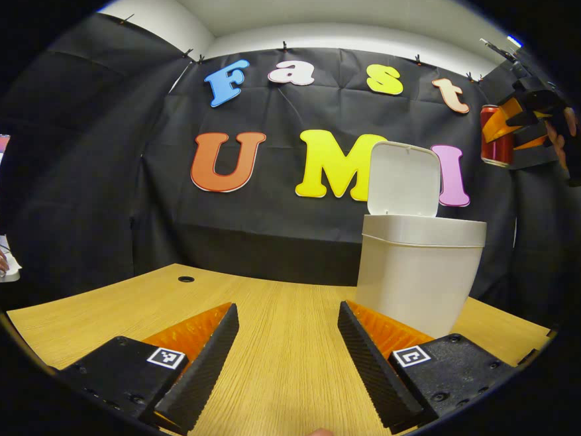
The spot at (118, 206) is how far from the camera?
25.1 inches
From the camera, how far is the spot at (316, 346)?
11.8 inches
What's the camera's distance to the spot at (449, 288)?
8.7 inches
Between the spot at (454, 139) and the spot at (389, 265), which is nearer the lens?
the spot at (389, 265)
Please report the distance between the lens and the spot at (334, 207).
27.7 inches
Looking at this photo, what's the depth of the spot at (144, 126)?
28.2 inches
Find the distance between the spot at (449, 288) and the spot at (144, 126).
46.6 inches
